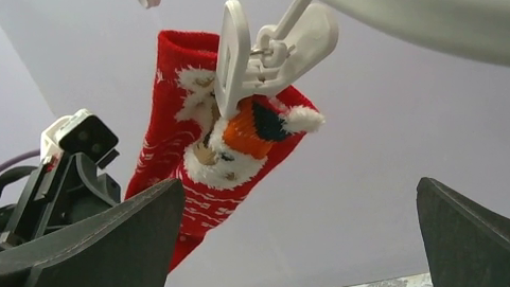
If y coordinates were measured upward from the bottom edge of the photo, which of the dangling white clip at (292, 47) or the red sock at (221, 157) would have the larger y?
the dangling white clip
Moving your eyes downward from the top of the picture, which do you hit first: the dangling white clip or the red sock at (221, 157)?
the dangling white clip
